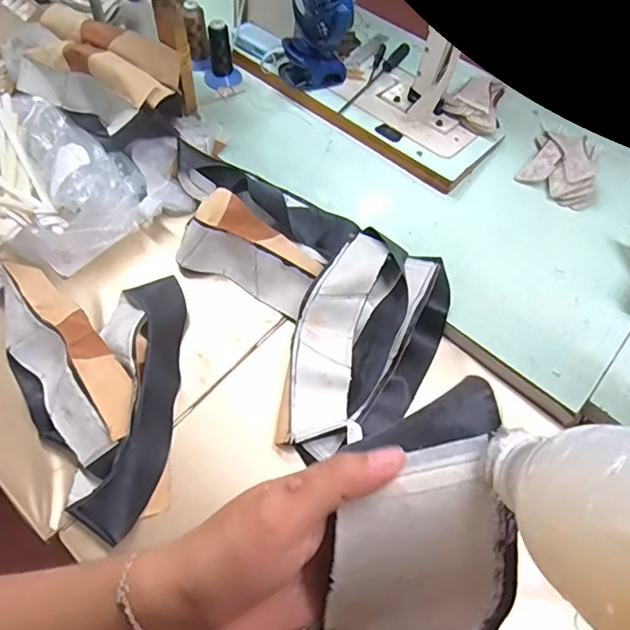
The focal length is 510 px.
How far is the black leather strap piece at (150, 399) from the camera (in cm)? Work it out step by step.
Edges: (172, 275), (104, 541)
Physical span: about 35.4 cm
Span in the image = sqrt((172 - 104)^2 + (541 - 275)^2) = 275 px
Depth = focal length * physical span / span in the image = 510 * 35.4 / 275 = 65.7 cm
